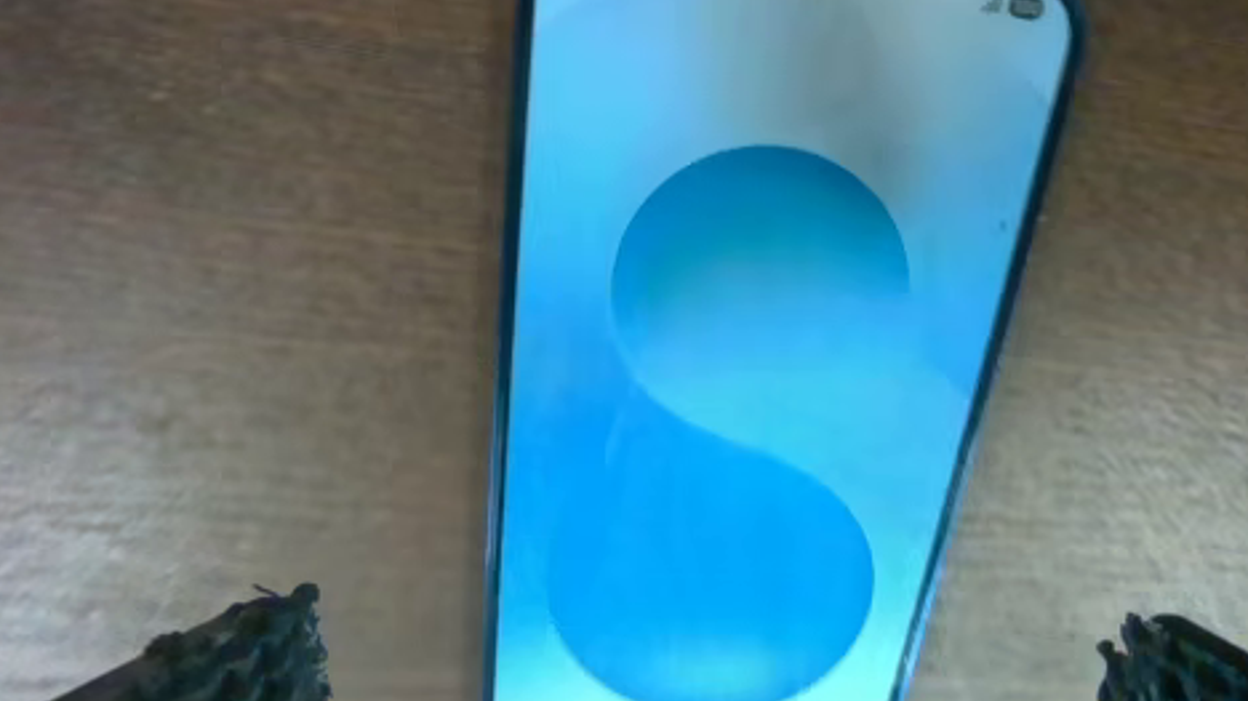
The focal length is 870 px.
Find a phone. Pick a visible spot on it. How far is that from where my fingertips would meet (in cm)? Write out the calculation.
Where the fingertips would meet: pixel (725, 654), depth: about 9.5 cm
Phone: pixel (796, 83), depth: about 11.9 cm
Ahead = object depth - fingertip depth = 11.9 - 9.5 = 2.4 cm
Right of the fingertips: about 0.9 cm
Down from the fingertips: about -7.0 cm
Total distance = sqrt(ahead^2 + right^2 + down^2) = sqrt(2.4^2 + 0.9^2 + (-7.0)^2) = 7.5 cm
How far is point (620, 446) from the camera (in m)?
0.139
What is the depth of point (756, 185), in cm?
12.4
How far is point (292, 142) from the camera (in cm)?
12.7
